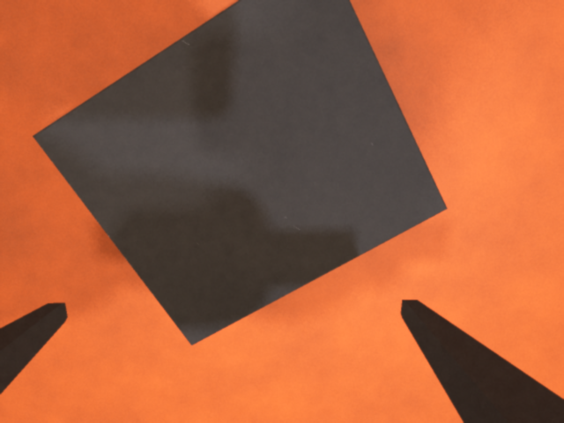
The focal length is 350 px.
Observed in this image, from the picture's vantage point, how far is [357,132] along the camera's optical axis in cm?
12.6

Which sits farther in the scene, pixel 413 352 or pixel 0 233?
pixel 413 352

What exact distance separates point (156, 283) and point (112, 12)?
0.117 m

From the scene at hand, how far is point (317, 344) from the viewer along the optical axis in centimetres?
19.3

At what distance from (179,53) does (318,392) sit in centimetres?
18.8

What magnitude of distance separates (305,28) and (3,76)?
0.449 feet

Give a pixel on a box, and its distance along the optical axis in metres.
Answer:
(247, 159), 0.127 metres

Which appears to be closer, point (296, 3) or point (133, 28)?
point (296, 3)

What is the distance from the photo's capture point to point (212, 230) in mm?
134

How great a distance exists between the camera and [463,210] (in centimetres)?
17.5

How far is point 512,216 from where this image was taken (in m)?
0.176

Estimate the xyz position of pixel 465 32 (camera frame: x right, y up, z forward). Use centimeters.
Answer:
(8.1, 7.9, 15.3)

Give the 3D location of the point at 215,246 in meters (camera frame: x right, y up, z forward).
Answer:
(-0.026, -0.014, 0.136)

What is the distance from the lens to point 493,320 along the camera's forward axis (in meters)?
0.191

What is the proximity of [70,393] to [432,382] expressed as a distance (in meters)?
0.208

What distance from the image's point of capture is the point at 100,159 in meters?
0.126

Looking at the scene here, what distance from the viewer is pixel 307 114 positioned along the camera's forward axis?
0.124m

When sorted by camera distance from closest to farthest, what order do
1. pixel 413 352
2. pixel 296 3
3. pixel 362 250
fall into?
pixel 296 3 → pixel 362 250 → pixel 413 352
